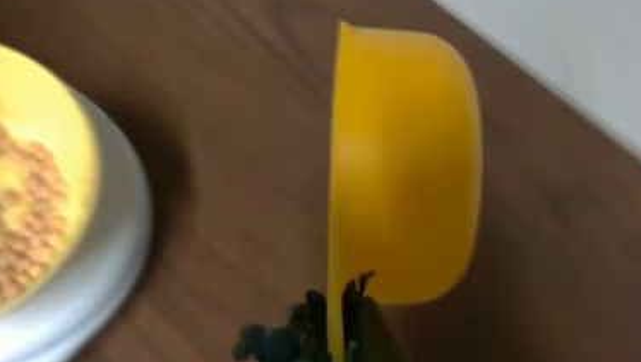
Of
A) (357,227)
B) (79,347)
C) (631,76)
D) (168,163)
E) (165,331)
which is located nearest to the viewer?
(357,227)

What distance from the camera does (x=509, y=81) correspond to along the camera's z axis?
42.7cm

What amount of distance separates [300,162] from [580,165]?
0.713ft

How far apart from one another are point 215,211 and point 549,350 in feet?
0.713

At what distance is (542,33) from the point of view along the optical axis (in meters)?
0.415

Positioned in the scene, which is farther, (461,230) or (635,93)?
(635,93)

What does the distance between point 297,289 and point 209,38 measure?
0.171 metres

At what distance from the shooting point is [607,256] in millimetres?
385

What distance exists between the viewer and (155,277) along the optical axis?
0.290 m

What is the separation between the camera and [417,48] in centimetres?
11.7

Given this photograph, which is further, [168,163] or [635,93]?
[635,93]

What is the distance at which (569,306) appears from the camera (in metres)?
0.360

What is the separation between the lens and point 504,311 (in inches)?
13.53

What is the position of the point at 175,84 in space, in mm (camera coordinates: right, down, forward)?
(-89, -59, 338)

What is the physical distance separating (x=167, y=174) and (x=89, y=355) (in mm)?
101

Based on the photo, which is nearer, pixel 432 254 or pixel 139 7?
pixel 432 254

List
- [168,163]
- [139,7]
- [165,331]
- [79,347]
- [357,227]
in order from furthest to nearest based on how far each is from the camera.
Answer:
[139,7] → [168,163] → [165,331] → [79,347] → [357,227]

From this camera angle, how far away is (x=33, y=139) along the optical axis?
252 mm

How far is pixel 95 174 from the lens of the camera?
0.215m

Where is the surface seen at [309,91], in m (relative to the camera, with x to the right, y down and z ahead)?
(-0.007, -0.059, 0.366)

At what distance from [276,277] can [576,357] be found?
19.3cm

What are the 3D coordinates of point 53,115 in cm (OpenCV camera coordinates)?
(-11.4, -2.8, 23.5)

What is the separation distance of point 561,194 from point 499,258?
0.079 meters
